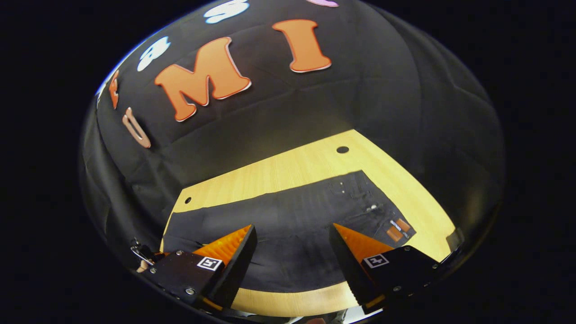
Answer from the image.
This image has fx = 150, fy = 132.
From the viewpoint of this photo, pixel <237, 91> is 441 mm away.
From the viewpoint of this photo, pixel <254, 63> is 370 mm away.
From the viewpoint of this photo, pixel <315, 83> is 481 mm away.
